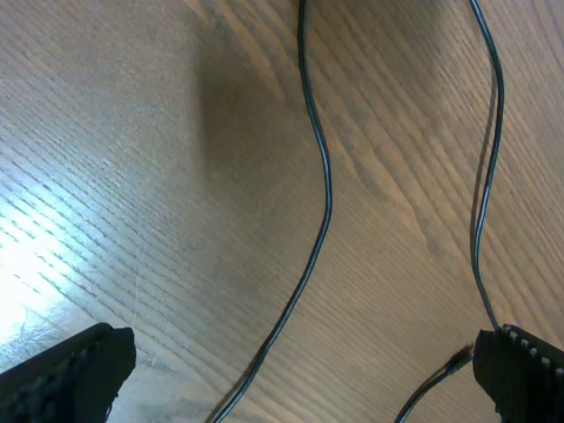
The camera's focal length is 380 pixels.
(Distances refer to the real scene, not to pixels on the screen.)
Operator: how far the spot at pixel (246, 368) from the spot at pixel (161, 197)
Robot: 13.6 cm.
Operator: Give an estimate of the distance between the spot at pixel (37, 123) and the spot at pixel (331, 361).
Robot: 25.1 cm.
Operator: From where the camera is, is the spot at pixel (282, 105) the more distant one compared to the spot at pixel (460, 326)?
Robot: No.
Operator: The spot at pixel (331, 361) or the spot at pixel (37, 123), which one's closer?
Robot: The spot at pixel (37, 123).
